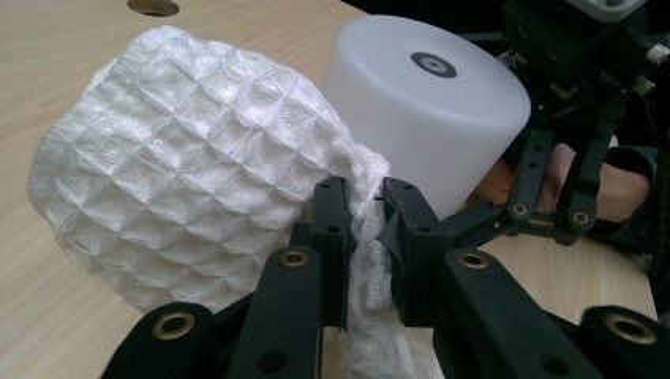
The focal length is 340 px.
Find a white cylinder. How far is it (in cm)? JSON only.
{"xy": [429, 100], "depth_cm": 11.3}
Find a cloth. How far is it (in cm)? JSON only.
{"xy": [196, 142], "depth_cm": 8.6}
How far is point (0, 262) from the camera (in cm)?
15.9
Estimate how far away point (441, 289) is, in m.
0.074
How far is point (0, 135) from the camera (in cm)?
20.7
